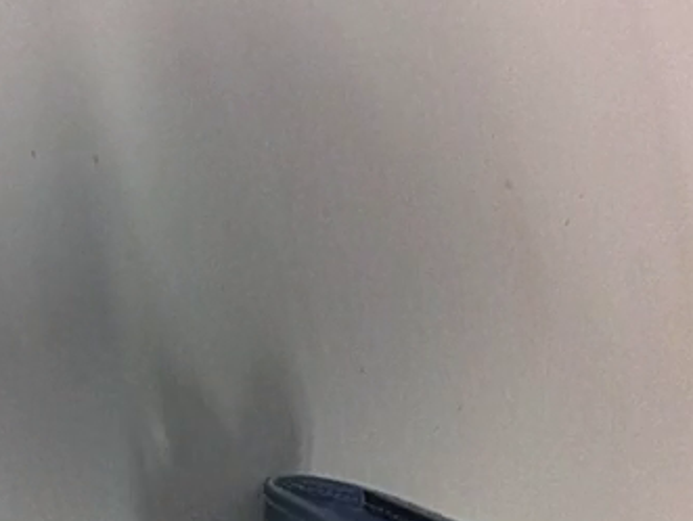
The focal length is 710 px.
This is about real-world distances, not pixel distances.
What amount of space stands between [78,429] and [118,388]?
13 millimetres

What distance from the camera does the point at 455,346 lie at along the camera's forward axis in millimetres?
193

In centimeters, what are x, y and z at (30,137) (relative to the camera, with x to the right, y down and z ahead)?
(-6.9, -2.9, 14.6)

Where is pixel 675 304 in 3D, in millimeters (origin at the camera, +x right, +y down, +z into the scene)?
(118, 13, 238)

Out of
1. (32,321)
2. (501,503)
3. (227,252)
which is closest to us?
(32,321)

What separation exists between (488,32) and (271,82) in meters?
0.07

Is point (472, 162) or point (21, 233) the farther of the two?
point (472, 162)

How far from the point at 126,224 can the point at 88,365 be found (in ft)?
0.11

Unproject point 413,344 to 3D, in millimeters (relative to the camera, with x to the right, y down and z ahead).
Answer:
(18, 22, 186)

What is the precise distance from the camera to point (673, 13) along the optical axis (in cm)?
25.0

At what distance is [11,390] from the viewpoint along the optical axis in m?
0.14

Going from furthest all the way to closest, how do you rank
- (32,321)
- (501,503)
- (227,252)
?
(501,503), (227,252), (32,321)

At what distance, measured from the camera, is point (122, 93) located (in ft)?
0.51

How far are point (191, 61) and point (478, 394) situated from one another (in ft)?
0.38

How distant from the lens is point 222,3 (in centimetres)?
16.9

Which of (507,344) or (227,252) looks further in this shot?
(507,344)

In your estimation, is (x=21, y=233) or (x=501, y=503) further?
(x=501, y=503)

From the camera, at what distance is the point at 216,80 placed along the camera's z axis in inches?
6.56

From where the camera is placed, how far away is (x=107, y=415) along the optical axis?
0.15 metres

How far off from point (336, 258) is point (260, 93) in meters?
0.04

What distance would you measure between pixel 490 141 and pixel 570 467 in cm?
10.2

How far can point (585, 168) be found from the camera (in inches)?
8.63

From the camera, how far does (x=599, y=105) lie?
0.23 m
